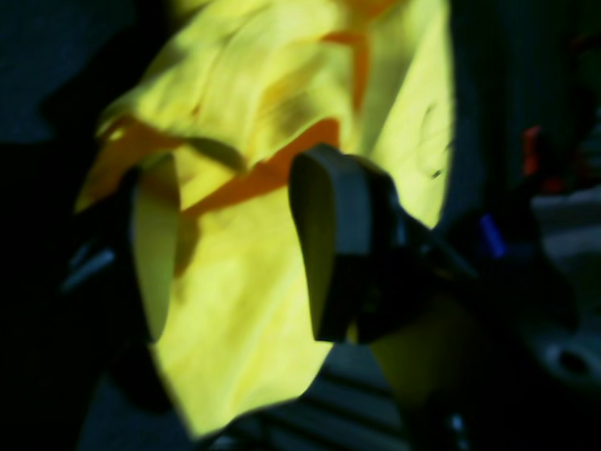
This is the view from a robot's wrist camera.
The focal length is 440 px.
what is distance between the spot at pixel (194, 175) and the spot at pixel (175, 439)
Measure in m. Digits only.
0.113

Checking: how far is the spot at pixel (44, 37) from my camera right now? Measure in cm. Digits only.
14.3

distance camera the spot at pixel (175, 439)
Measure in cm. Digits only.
17.8

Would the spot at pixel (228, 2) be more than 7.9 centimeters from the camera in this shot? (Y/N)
Y

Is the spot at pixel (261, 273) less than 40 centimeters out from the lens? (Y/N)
Y

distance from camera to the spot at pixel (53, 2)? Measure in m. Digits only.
0.146

